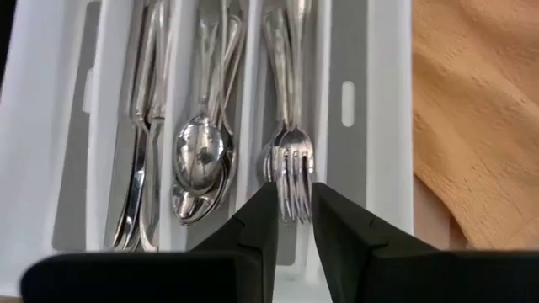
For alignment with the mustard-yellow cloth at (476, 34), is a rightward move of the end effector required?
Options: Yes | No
Yes

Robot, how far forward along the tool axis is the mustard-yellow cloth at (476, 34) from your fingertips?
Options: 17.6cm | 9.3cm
17.6cm

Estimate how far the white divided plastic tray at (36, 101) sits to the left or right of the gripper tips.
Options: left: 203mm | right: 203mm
left: 203mm

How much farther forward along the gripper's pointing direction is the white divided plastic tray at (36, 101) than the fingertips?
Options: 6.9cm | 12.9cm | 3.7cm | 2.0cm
12.9cm

